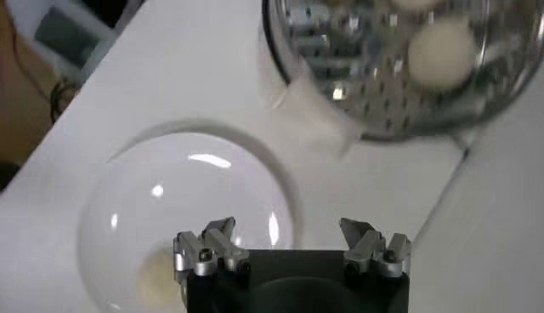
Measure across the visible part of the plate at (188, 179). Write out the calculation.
Physical size: about 32.0 cm
Opposite edges: (80, 272), (265, 166)
Apparent size = sqrt((265 - 80)^2 + (272 - 166)^2) = 213 px
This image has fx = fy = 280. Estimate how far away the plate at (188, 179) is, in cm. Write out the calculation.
Depth = focal length * physical size / apparent size = 280 * 32.0 / 213 = 42.1 cm
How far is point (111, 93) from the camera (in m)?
0.423
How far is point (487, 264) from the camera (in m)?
0.370
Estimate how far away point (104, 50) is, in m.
0.875
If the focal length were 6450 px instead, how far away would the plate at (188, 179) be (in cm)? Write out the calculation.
Depth = focal length * physical size / apparent size = 6450 * 32.0 / 213 = 969.0 cm
